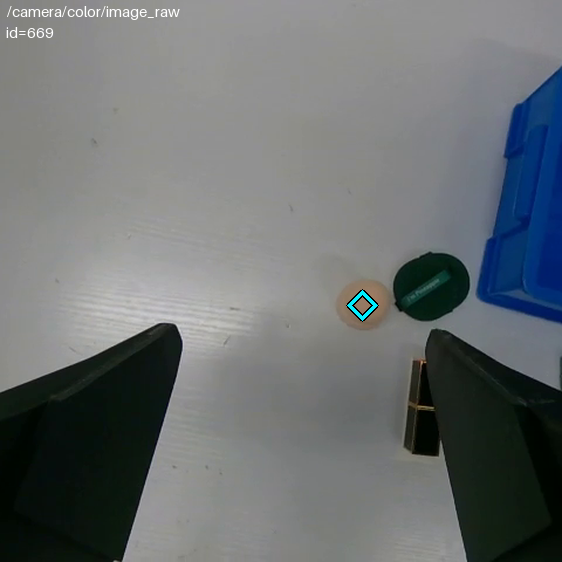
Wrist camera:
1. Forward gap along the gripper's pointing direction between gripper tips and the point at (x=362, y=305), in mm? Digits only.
140
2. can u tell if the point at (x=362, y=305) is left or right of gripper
right
